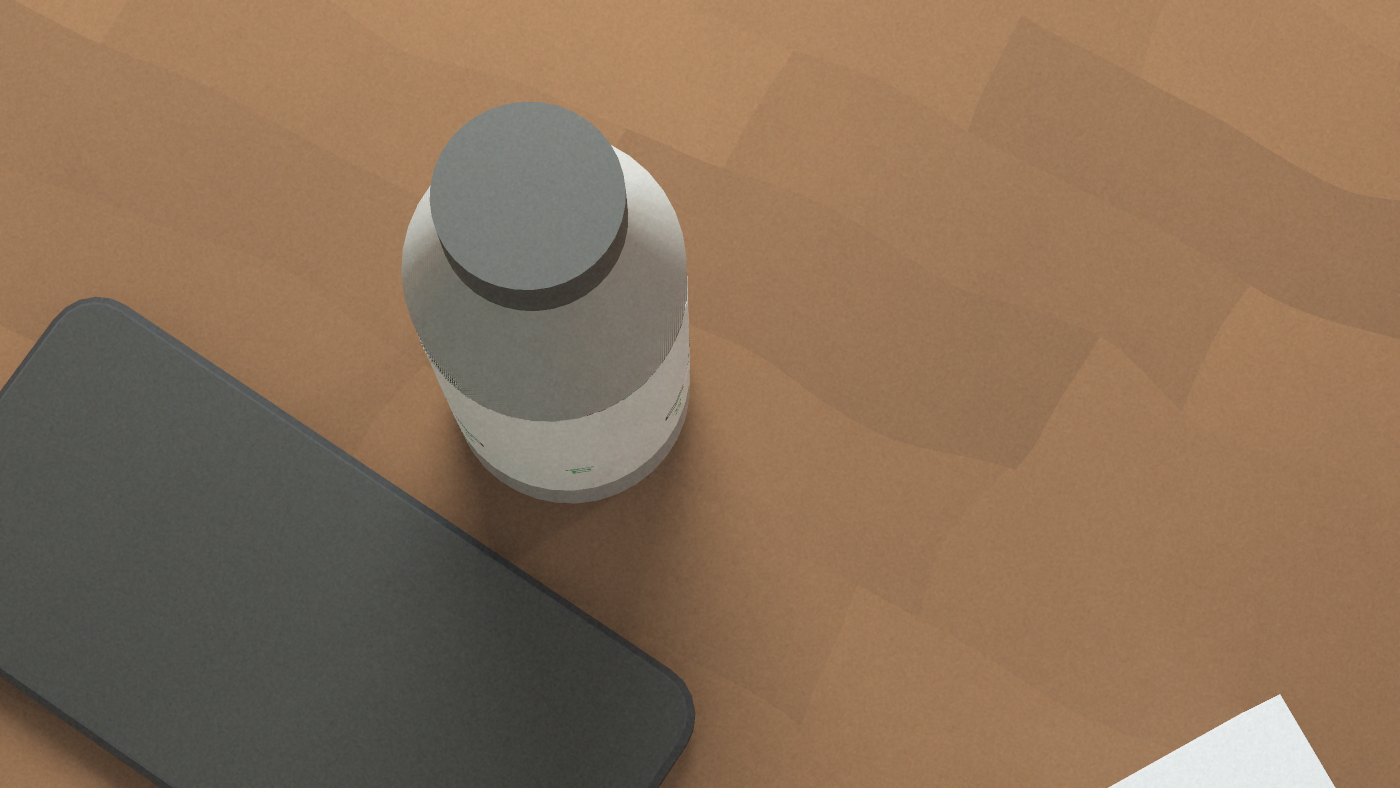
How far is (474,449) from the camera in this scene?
1.714ft

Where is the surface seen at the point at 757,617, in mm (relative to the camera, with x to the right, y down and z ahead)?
(11, 44, 527)

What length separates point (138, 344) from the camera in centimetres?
53.1

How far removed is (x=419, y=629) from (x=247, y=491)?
44mm

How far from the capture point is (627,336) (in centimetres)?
43.4

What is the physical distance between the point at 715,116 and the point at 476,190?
15.1cm

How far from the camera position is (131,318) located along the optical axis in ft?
1.75

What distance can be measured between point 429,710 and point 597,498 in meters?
0.05

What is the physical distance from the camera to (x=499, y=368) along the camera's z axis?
1.422 feet

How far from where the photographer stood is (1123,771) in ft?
1.71

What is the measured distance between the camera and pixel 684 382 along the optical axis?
503 mm

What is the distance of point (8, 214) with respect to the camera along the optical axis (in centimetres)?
54.5

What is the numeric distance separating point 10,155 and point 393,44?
0.08 metres

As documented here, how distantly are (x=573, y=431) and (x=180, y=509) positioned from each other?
10.2cm

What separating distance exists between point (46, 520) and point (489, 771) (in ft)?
0.33

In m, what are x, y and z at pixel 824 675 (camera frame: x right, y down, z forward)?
(0.025, 0.056, 0.524)

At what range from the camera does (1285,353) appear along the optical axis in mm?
538

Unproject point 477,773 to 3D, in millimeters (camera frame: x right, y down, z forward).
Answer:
(-43, 73, 512)
